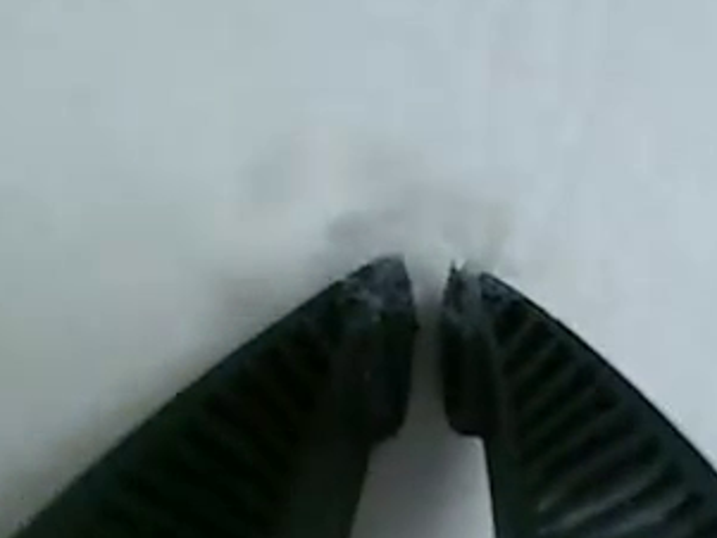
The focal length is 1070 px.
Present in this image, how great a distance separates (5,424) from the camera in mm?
146

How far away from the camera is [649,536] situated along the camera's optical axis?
9.2 cm

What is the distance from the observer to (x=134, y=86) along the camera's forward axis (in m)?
0.150

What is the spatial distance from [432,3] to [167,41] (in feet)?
0.130

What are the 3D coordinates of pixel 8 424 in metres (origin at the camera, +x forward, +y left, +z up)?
(0.146, 0.045, -0.020)

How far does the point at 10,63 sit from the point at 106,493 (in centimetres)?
7.2

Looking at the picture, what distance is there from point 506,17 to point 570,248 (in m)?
0.037

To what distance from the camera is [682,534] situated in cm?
9.2

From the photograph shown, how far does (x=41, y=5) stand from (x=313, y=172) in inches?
1.68

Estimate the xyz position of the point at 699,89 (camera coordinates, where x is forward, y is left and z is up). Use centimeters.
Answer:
(17.2, -5.6, 3.0)

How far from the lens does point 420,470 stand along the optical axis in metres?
0.152

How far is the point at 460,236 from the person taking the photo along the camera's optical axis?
0.161 meters

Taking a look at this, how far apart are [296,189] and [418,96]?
0.023 m

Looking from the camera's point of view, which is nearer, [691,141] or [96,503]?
[96,503]

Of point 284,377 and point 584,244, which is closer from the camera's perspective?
point 284,377

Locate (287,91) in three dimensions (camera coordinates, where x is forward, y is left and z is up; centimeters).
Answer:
(15.5, 1.0, 2.6)

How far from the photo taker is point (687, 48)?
6.75 inches

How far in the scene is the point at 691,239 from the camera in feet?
0.559

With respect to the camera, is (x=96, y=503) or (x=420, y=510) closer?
(x=96, y=503)

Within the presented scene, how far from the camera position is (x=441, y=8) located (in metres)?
0.161
